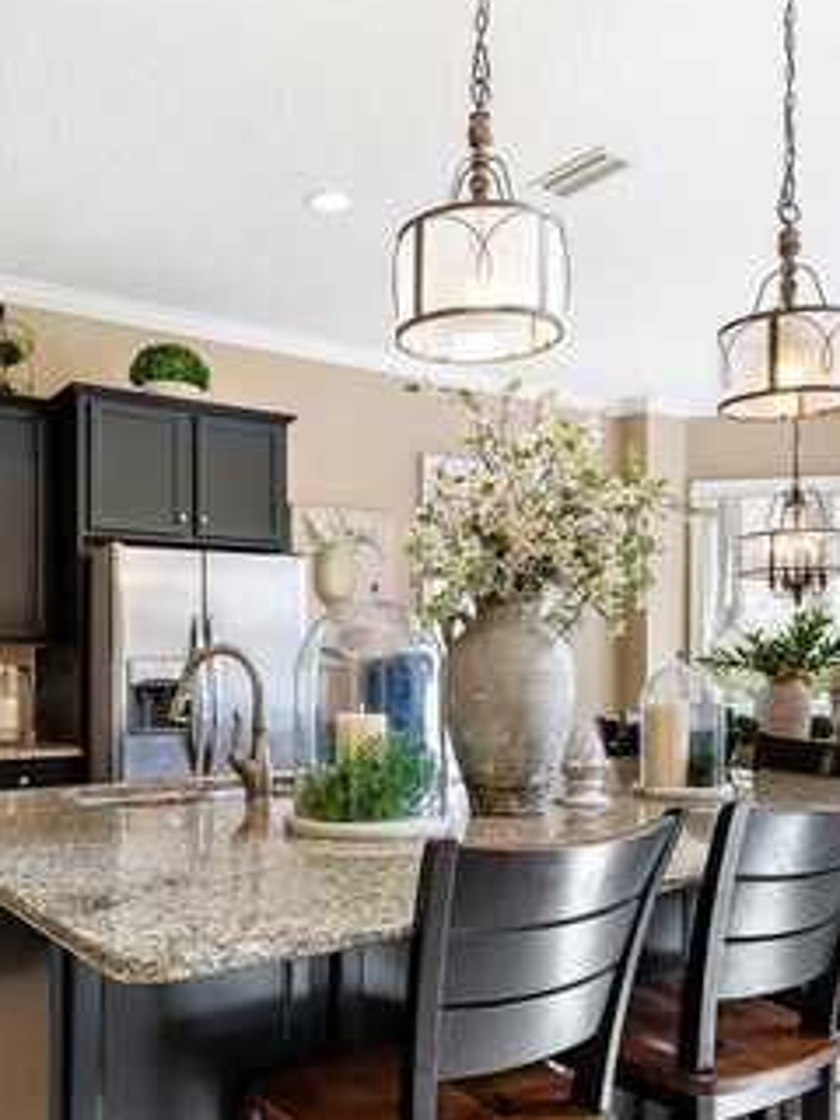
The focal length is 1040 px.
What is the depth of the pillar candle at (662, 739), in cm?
251.4
